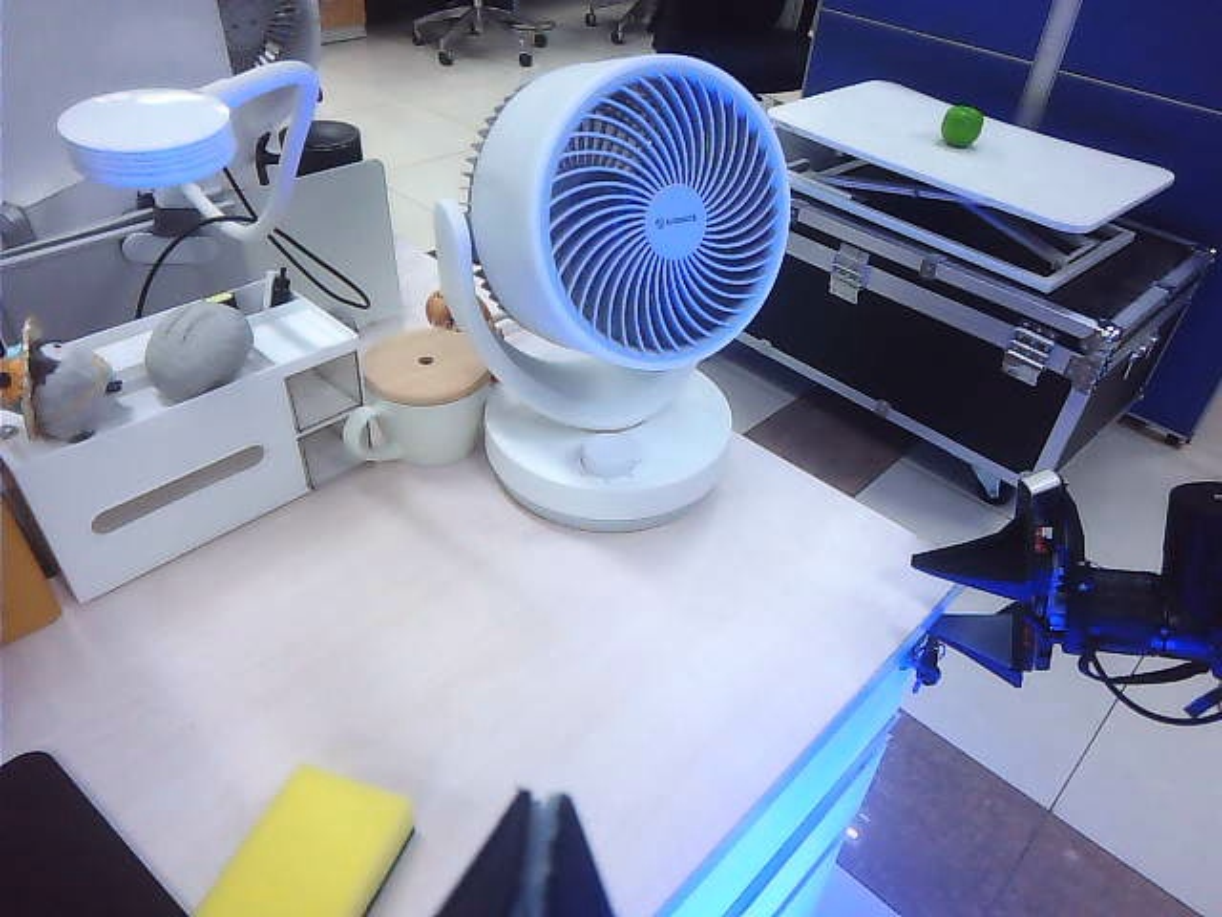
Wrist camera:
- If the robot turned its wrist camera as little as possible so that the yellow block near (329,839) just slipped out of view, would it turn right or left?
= right
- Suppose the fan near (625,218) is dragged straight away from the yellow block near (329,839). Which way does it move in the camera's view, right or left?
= right
